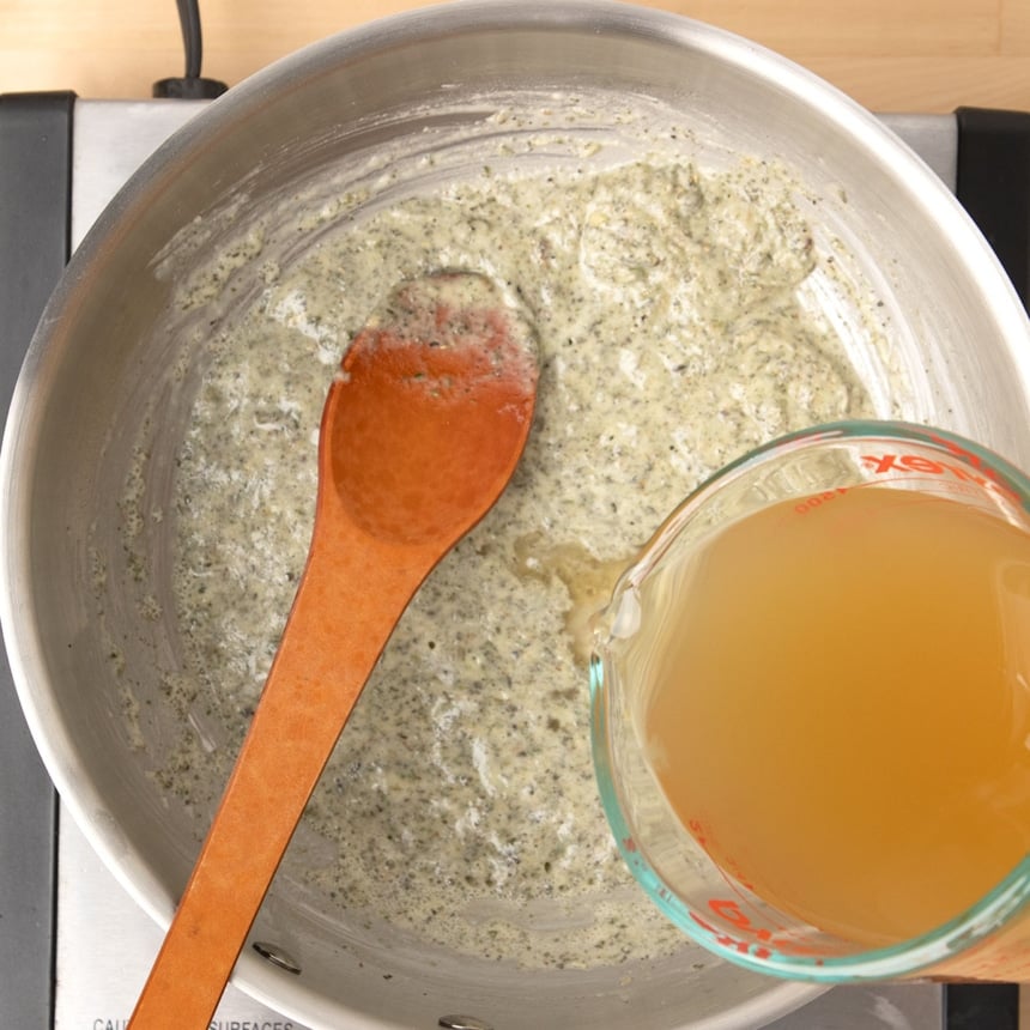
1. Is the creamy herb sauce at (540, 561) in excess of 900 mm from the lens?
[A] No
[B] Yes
A
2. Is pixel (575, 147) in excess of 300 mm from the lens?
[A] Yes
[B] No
A
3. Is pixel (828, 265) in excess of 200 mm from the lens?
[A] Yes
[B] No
A
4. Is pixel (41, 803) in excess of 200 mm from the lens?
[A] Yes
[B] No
A
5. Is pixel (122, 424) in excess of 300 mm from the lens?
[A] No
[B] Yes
B
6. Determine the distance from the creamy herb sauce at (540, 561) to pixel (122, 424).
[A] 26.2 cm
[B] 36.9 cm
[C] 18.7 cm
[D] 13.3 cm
D
